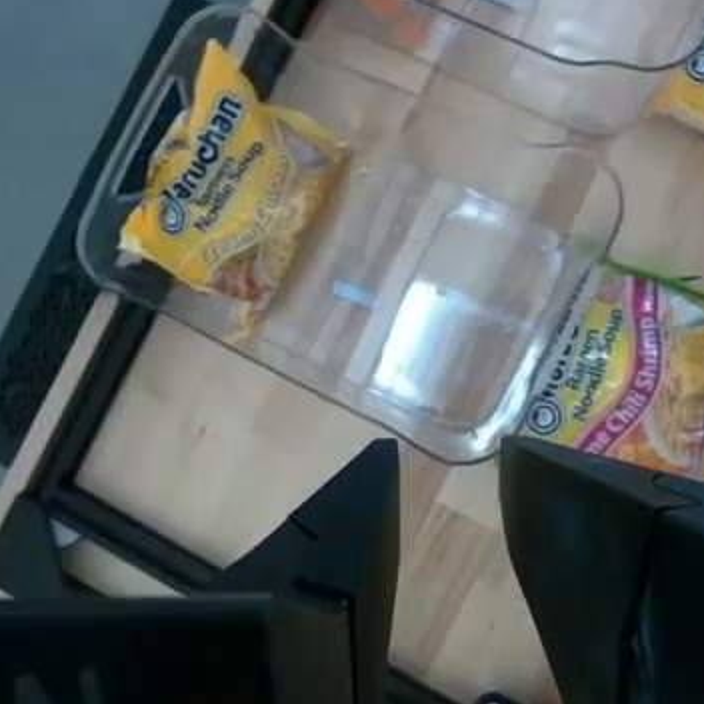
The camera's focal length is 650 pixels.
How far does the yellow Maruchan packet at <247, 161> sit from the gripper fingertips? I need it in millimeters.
300
